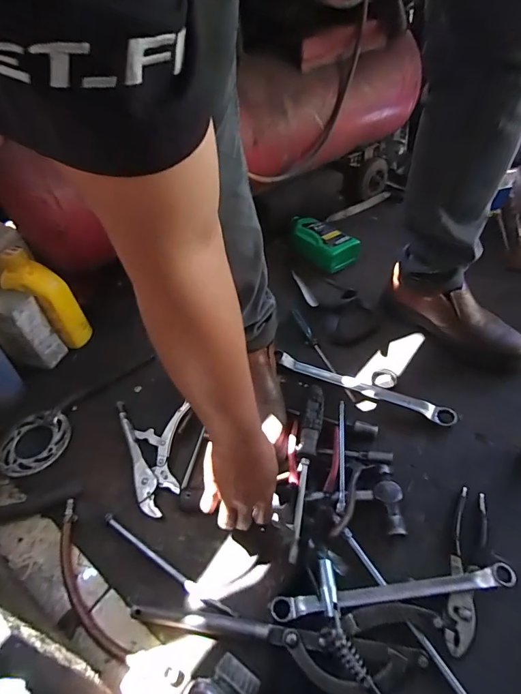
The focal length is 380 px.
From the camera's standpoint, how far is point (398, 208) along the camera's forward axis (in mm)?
1130

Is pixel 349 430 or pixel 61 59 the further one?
pixel 349 430

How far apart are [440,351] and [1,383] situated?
2.665 feet

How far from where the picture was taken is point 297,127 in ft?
2.88

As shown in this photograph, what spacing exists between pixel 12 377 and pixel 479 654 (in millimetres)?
810

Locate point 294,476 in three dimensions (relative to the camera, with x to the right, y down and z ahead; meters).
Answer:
(0.049, 0.186, 0.554)

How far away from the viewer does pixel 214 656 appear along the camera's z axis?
1.480 ft

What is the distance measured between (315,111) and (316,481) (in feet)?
2.63

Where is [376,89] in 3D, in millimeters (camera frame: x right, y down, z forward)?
(304, -673, 1006)

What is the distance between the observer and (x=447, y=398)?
668 mm

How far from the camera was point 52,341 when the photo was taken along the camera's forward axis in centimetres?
76.6

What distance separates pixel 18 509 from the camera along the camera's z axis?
0.59 metres

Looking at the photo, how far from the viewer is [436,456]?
594mm

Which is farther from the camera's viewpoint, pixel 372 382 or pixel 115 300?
pixel 115 300

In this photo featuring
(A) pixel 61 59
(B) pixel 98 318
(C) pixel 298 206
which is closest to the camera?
(A) pixel 61 59

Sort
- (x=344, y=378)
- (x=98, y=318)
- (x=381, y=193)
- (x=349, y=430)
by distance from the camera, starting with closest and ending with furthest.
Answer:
1. (x=349, y=430)
2. (x=344, y=378)
3. (x=98, y=318)
4. (x=381, y=193)

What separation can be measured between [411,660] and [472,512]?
20.0 cm

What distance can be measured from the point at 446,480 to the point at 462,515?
5.5 cm

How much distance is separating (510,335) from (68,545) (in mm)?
787

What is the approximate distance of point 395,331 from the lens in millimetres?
778

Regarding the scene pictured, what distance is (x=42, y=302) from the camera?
2.385 feet

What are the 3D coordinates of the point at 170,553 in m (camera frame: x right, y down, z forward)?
(-0.123, 0.284, 0.528)

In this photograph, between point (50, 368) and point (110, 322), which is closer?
point (50, 368)
